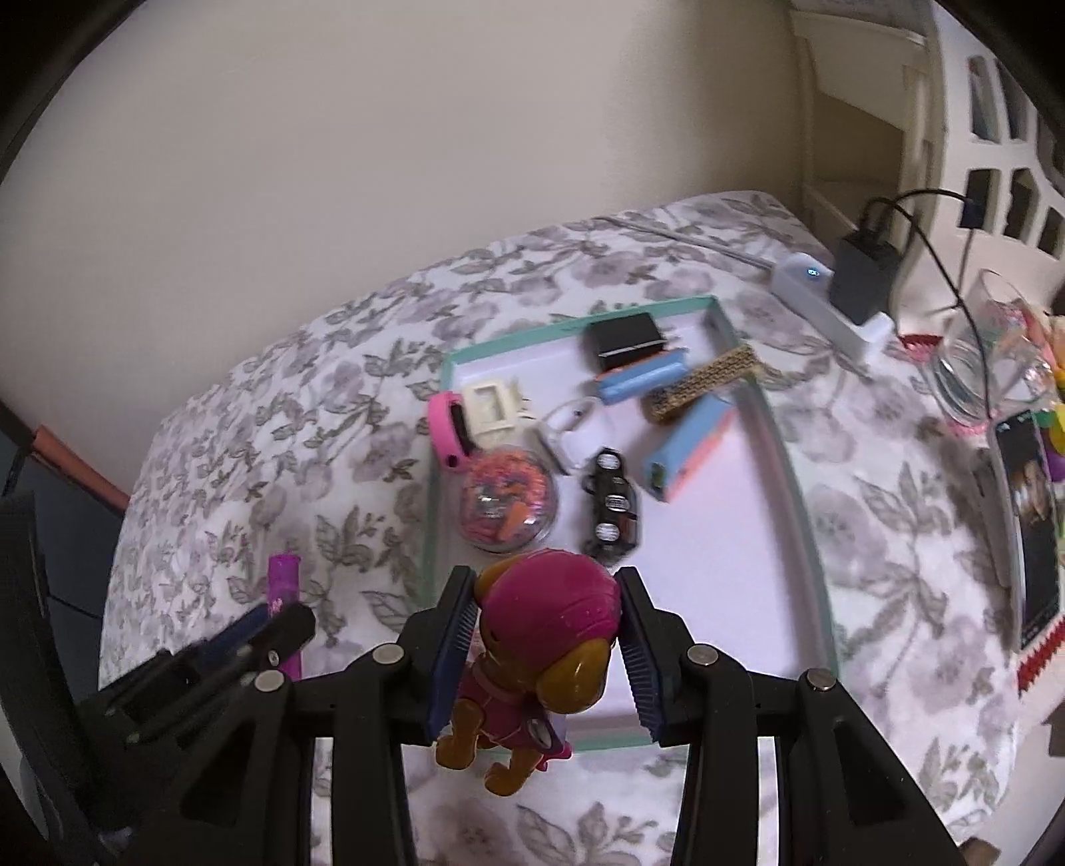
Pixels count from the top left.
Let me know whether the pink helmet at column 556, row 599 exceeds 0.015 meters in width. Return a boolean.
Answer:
True
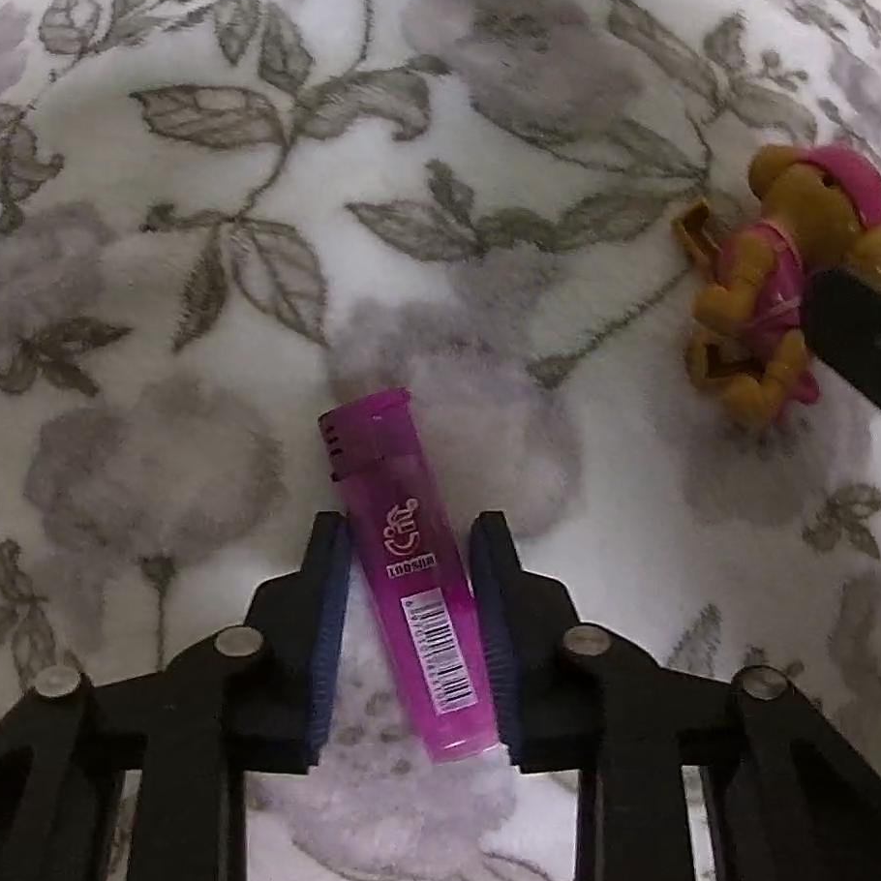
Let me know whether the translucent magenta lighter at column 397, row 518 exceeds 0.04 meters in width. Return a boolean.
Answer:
False
